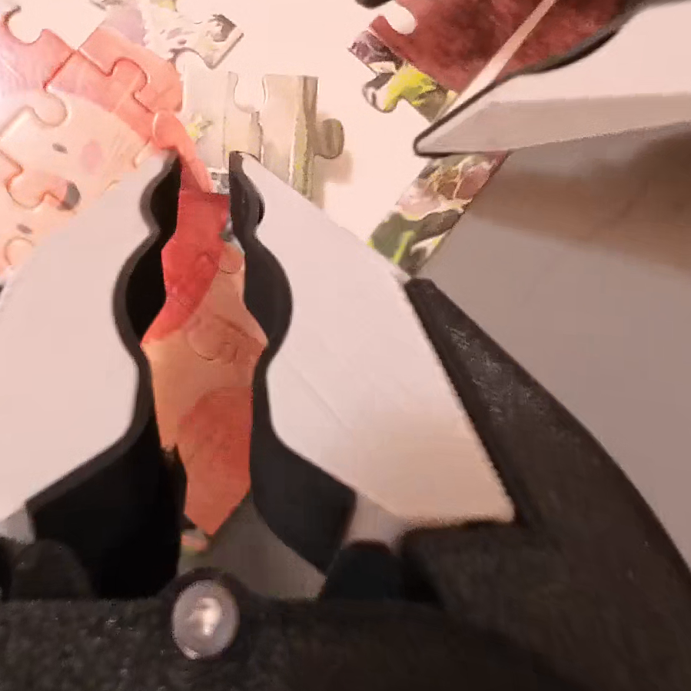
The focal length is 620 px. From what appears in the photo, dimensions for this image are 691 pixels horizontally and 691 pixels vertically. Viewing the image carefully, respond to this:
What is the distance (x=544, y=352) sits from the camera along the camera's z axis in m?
0.185

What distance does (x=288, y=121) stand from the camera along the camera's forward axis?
0.161 metres

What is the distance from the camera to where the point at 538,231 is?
0.182m

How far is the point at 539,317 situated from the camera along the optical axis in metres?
0.184

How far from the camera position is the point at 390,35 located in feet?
0.544

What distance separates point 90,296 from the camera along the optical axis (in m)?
0.086

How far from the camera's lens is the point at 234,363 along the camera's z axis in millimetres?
164

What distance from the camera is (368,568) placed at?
0.215 feet
